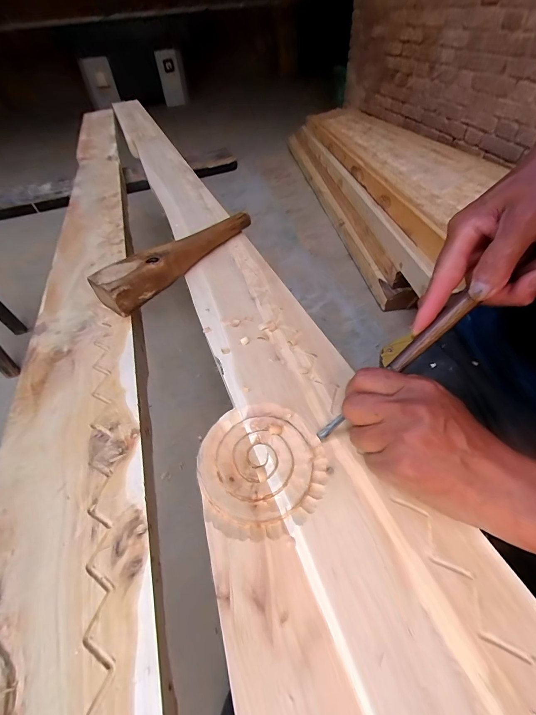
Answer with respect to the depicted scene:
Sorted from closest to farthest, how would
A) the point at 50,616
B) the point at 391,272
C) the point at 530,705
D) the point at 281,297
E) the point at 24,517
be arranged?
the point at 530,705 → the point at 50,616 → the point at 24,517 → the point at 281,297 → the point at 391,272

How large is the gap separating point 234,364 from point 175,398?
0.761 meters

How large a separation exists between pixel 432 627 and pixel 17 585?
28.9cm

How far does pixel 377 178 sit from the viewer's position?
1.474m

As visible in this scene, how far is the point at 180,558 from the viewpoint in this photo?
81.6 cm

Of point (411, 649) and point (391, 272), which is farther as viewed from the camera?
point (391, 272)

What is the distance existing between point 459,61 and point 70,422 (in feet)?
7.890

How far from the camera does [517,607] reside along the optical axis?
209 mm

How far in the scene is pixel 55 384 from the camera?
0.362 meters

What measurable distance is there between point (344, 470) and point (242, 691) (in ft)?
0.505

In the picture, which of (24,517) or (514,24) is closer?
(24,517)

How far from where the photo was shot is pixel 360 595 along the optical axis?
0.219m

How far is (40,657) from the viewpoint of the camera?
20.6cm

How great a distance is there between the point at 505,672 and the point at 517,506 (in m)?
0.094

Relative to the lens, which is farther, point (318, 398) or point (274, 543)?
point (318, 398)

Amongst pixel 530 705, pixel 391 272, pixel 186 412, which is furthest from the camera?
pixel 391 272

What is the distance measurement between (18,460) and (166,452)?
26.83 inches

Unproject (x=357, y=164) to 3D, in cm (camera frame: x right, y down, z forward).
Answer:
(45.7, -98.9, 164.4)

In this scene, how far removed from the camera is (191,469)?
0.944 metres

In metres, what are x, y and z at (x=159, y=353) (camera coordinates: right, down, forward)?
(-0.407, -0.013, 1.201)

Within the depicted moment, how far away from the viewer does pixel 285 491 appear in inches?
10.56

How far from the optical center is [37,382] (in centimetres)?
36.6

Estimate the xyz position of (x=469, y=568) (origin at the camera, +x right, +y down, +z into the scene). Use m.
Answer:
(0.141, 0.147, 0.223)
